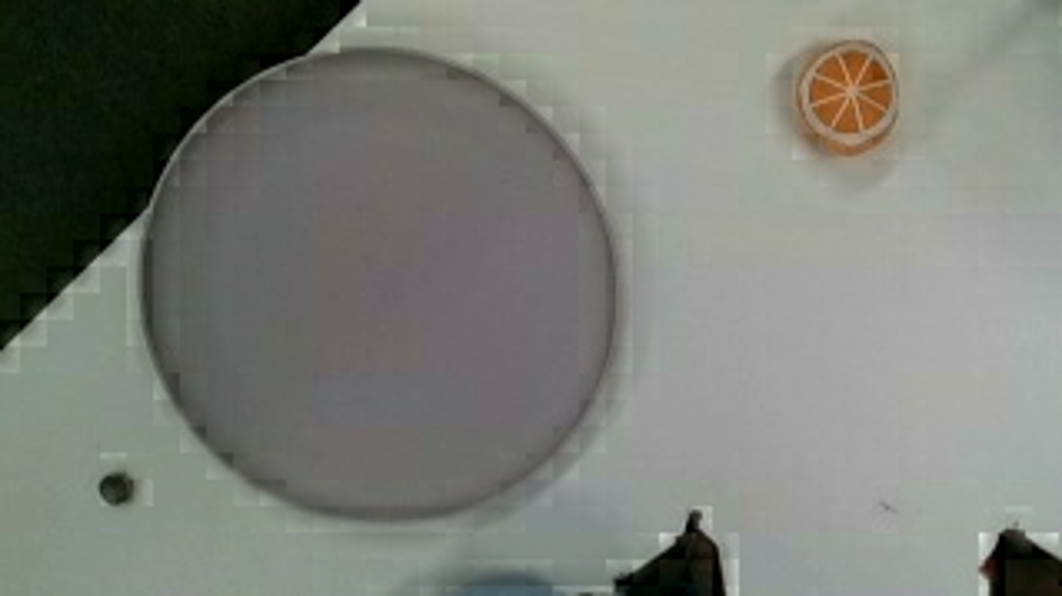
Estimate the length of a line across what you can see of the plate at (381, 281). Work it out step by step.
Actual size ≈ 23.9 cm
Opposite edges: (144, 283), (614, 283)
Size in the image = 614 − 144 = 470 px
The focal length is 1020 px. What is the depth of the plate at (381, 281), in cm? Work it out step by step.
Distance = focal length × actual size ÷ size in the image = 1020 × 23.9 ÷ 470 = 51.9 cm
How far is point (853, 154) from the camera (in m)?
0.545
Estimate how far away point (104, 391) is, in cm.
53.1
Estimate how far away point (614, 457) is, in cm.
53.9
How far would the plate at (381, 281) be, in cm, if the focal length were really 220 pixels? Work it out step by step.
Distance = focal length × actual size ÷ size in the image = 220 × 23.9 ÷ 470 = 11.2 cm
